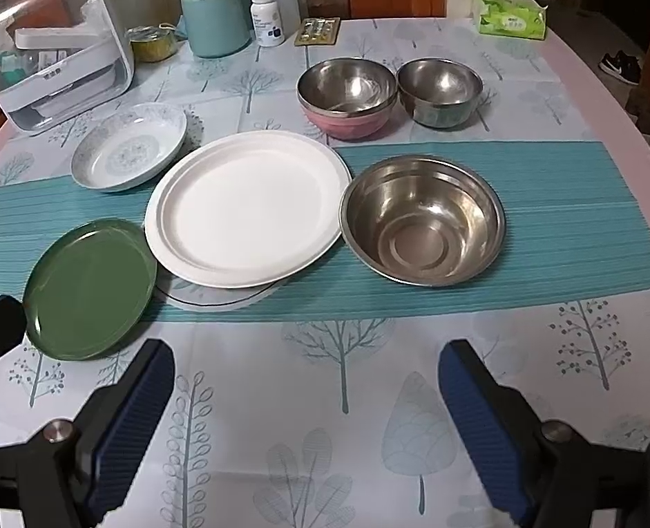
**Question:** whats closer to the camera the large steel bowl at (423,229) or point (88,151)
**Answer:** The large steel bowl at (423,229).

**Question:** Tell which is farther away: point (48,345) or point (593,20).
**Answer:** Point (593,20).

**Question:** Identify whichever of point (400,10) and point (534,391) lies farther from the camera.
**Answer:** Point (400,10).

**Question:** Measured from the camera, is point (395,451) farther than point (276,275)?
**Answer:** No.

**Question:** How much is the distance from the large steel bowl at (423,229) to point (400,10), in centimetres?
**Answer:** 54.1 centimeters.

